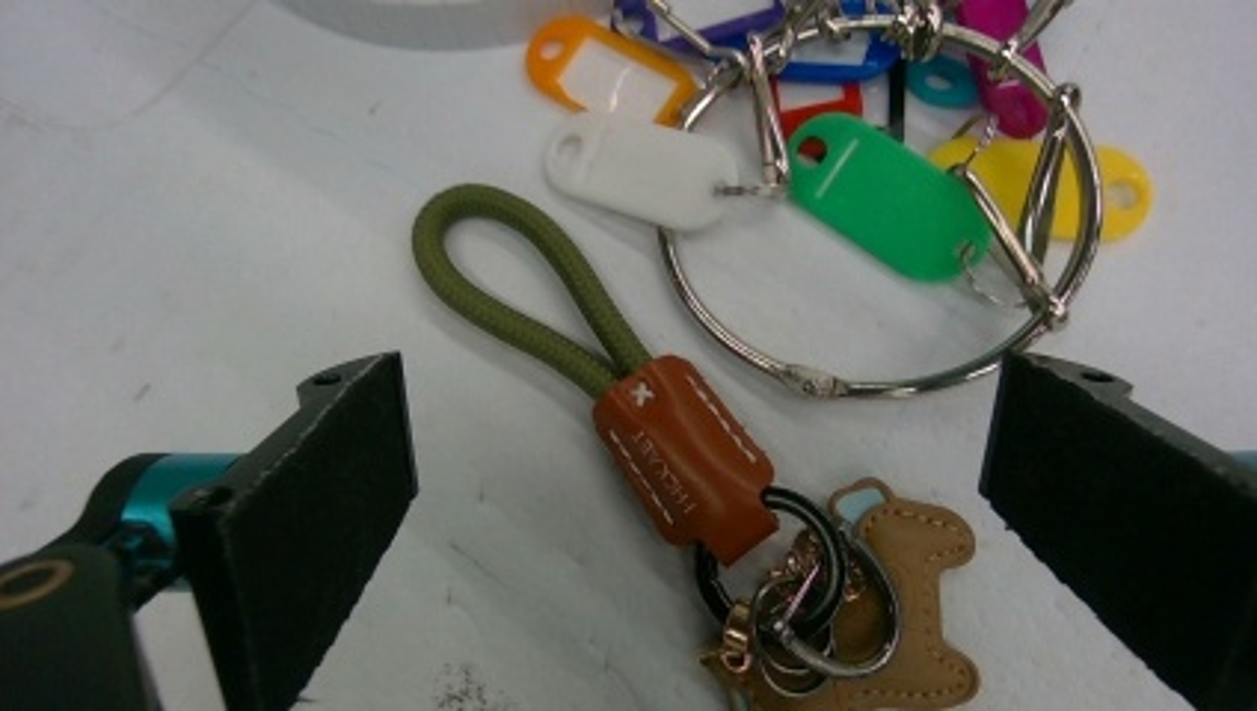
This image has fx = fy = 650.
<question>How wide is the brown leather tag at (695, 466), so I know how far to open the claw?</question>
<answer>~2.3cm</answer>
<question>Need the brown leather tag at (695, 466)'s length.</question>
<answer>~3.8cm</answer>
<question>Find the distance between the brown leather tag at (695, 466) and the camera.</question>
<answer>~12.0cm</answer>
